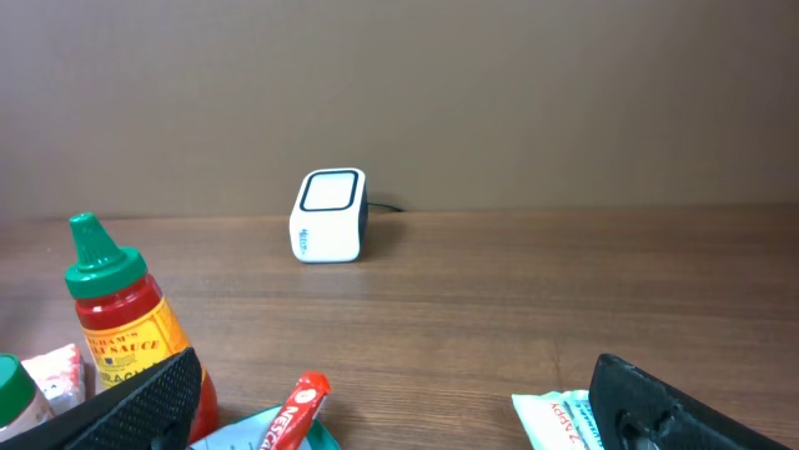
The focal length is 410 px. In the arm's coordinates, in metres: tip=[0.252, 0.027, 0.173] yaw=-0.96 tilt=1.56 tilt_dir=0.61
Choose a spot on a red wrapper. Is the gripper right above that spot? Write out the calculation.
Red wrapper: at (292, 423)
Where the gripper would land: below the picture
Error right in the picture ≈ -0.084 m
Error up in the picture ≈ 0.116 m
Picture right, in the arm's axes = (cos(yaw), sin(yaw)) = (cos(-0.96), sin(-0.96)) = (0.574, -0.819)
Picture up, in the arm's axes = (-sin(yaw), cos(yaw)) = (0.819, 0.574)
Move = error right * picture right + error up * picture up = -0.084 * (0.574, -0.819) + 0.116 * (0.819, 0.574) = (0.047, 0.135) m
New position = tip + move = (0.252, 0.027) + (0.047, 0.135) = (0.299, 0.162) m
Length of the move = sqrt(0.047^2 + 0.135^2) = 0.143 m
Lined up (within 0.02 m)? 0.143 >= 0.02, so no
